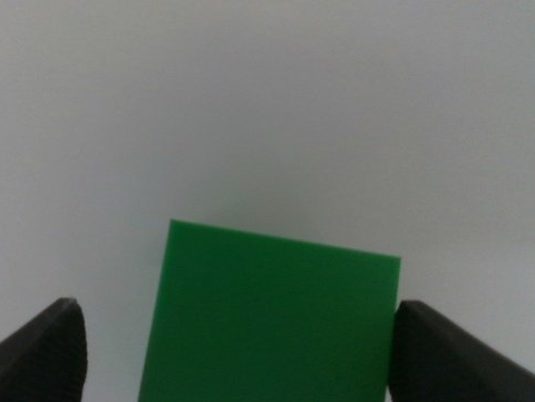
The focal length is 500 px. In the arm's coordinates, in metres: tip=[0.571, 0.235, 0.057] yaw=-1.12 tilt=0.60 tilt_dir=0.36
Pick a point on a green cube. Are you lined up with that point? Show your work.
Green cube: pixel (268, 313)
Where the gripper would land if it went straight down: (235, 339)
Gap right in the image ≈ 0.006 m
Gap up in the image ≈ 0.006 m
Image right, in the arm's axes = (cos(yaw), sin(yaw)) = (cos(-1.12), sin(-1.12)) = (0.436, -0.900)
Image up, in the arm's axes = (-sin(yaw), cos(yaw)) = (0.900, 0.436)
Move = gap right × image right + gap up × image up = 0.006 × (0.436, -0.900) + 0.006 × (0.900, 0.436) = (0.008, -0.003) m
New position = tip + move = (0.571, 0.235) + (0.008, -0.003) = (0.579, 0.232) m
Distance to move = √(0.008² + (-0.003)²) = 0.009 m
Lined up (within 0.02 m)? 0.009 < 0.02, so yes
